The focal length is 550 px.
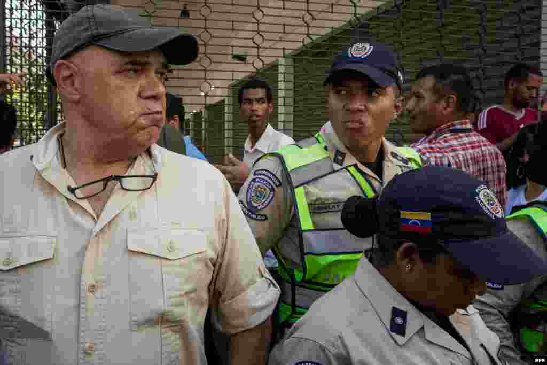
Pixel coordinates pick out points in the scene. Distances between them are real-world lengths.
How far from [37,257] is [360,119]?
1.39 m

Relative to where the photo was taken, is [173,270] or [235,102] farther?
[235,102]

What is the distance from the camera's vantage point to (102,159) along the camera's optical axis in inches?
70.4

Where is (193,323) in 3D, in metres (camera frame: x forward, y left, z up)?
(1.73, 0.25, -0.45)

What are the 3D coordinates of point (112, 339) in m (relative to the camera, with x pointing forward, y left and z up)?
(1.62, 0.48, -0.46)

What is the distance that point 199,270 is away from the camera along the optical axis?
5.68ft

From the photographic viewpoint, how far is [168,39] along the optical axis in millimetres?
1707

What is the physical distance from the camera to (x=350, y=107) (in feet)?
7.74

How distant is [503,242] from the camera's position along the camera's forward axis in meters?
1.64

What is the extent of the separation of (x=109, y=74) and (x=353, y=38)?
4700 mm

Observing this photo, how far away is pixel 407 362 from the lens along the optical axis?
156 cm

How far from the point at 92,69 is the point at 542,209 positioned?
1.81 m

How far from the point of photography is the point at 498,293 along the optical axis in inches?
84.1

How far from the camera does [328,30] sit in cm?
806

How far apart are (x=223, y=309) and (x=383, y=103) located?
117cm

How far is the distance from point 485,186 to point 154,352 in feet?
3.70

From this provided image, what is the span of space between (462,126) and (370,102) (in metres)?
1.33

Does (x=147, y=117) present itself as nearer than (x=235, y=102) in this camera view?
Yes

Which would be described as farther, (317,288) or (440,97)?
(440,97)

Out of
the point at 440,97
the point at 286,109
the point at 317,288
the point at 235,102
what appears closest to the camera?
the point at 317,288

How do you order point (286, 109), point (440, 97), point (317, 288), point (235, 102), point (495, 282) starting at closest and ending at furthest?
point (495, 282) → point (317, 288) → point (440, 97) → point (286, 109) → point (235, 102)

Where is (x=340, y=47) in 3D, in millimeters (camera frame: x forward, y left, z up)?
(7203, -884, 1783)

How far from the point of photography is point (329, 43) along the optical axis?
5.90 meters
